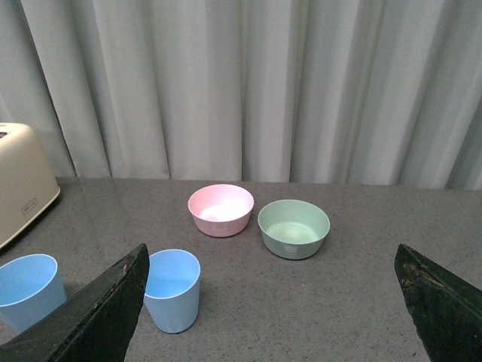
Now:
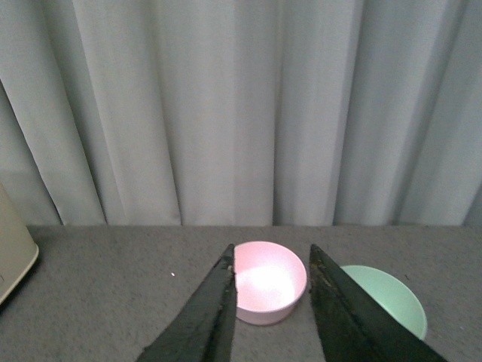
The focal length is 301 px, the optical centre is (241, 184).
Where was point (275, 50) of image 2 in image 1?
[238, 42]
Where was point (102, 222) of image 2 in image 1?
[108, 175]
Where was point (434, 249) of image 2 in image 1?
[362, 199]
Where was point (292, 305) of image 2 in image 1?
[242, 223]
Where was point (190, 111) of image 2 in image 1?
[176, 87]
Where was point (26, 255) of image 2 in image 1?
[52, 190]
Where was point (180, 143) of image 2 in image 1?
[169, 112]
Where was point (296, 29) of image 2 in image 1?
[253, 26]
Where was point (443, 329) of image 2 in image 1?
[348, 243]
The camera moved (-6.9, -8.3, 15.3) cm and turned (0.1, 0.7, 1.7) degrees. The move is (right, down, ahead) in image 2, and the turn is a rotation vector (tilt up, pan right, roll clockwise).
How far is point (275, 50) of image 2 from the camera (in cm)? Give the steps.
In image 1: (238, 42)
Lens distortion: small
With the camera's turn undone = (238, 42) rotated by (-0.1, -0.7, -1.7) degrees = (230, 43)
Disparity in x = 230 - 275 = -45 px
Pixels from centre = 230 - 241 = -11 px
Depth = (focal length * move right - pixels from centre * move ahead) / disparity = (301 * (-6.9) - (-11) * 15.3) / (-45) = (-2076.9 - (-168.3)) / (-45) = -1908.6 / (-45) = 42.4 cm
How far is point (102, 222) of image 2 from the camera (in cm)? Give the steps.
In image 1: (108, 175)
Lens distortion: small
With the camera's turn undone = (108, 175) rotated by (-0.1, -0.7, -1.7) degrees = (103, 180)
Disparity in y = 180 - 222 = -42 px
Pixels from centre = 180 - 184 = -4 px
Depth = (focal length * move down - pixels from centre * move ahead) / disparity = (301 * (-8.3) - (-4) * 15.3) / (-42) = (-2498.3 - (-61.2)) / (-42) = -2437.1 / (-42) = 58.0 cm
